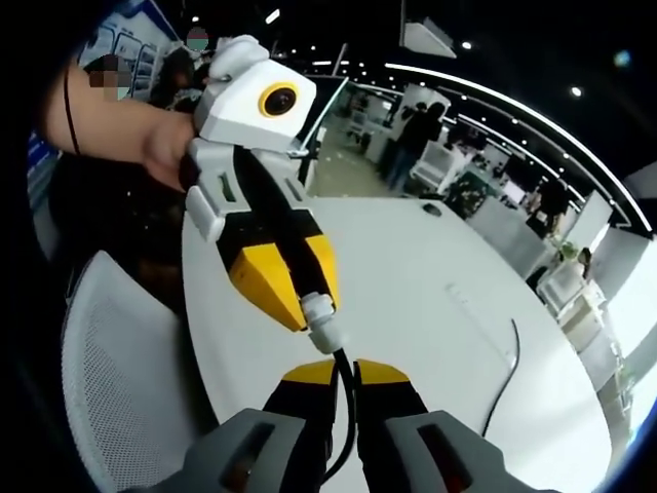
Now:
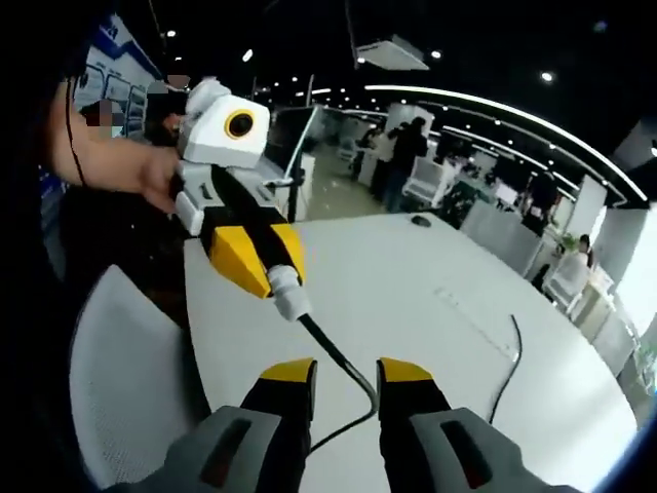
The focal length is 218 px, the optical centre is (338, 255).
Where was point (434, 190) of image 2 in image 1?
[442, 176]
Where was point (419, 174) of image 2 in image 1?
[429, 158]
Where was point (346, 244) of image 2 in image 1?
[359, 227]
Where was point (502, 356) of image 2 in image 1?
[501, 361]
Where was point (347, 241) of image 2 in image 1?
[360, 224]
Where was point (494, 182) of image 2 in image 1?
[500, 176]
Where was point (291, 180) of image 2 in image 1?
[306, 152]
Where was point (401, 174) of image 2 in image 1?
[411, 156]
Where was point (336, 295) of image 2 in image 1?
[348, 285]
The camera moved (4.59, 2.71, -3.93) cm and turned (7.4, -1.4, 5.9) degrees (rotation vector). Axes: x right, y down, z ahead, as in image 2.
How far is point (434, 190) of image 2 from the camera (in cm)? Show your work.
Match in image 1: (442, 176)
Lens distortion: too large to triangulate
Estimated depth: about 242.2 cm
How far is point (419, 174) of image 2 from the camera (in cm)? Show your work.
Match in image 1: (429, 158)
Lens distortion: too large to triangulate
Estimated depth: about 247.9 cm
